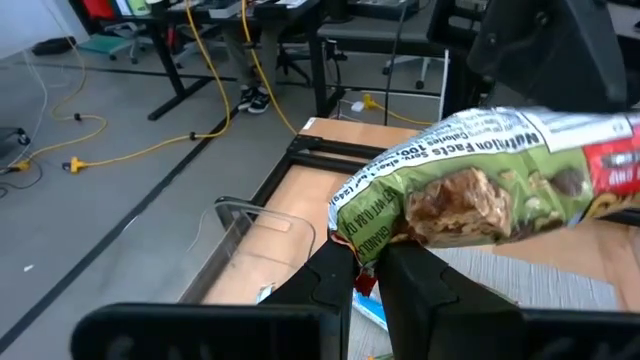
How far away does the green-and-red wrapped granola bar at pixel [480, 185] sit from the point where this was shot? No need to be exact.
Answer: 3 inches.
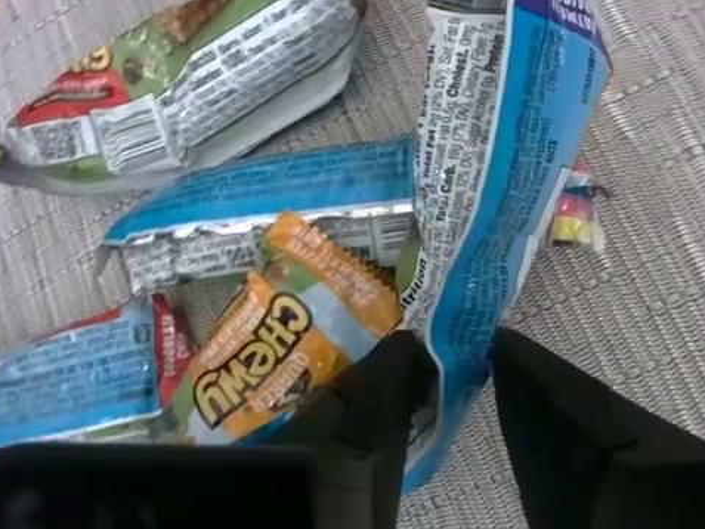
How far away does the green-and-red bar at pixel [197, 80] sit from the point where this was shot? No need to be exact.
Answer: 5 inches.
